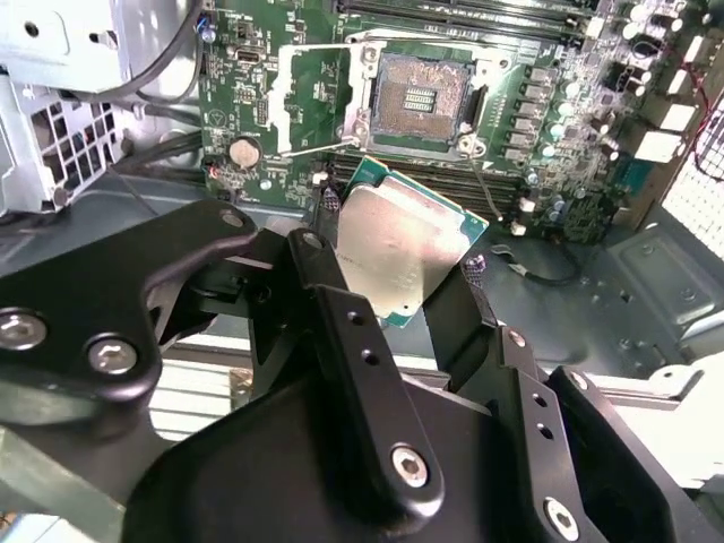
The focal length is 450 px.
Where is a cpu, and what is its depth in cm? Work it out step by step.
Pixel: (396, 242)
Edge pixels: (338, 216), (444, 277)
Span in the image = √((444 − 338)² + (277 − 216)²) = 122 px
Physical span ≈ 4.2 cm
Distance = focal length × physical span / span in the image = 450 × 4.2 / 122 = 15.5 cm
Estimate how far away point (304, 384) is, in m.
0.078
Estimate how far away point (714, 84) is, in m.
0.254
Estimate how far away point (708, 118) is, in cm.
25.6
